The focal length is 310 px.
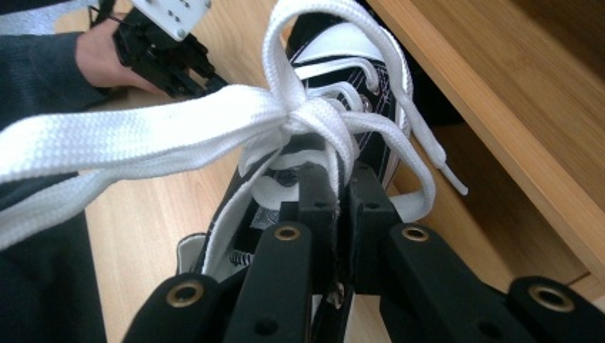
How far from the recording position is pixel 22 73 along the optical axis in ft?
1.125

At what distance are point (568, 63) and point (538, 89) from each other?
1.31 inches

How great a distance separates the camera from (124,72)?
1.095ft

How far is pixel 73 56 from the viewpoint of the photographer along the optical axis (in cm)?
34.0

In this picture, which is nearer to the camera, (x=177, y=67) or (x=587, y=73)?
(x=587, y=73)

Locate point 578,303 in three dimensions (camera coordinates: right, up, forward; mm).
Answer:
(48, -23, 54)

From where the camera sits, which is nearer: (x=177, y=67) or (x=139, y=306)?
(x=139, y=306)

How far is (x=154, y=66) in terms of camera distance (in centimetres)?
31.0

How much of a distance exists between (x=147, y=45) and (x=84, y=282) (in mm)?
264

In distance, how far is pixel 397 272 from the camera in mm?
66

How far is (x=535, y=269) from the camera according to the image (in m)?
0.314

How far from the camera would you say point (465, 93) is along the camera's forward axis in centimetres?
17.8

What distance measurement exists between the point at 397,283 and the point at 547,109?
0.176m

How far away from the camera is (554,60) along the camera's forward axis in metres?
0.196

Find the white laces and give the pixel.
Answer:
(286, 107)

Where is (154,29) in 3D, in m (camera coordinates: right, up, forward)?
(-0.139, 0.134, 0.292)

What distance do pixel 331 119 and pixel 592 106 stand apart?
18.1 cm
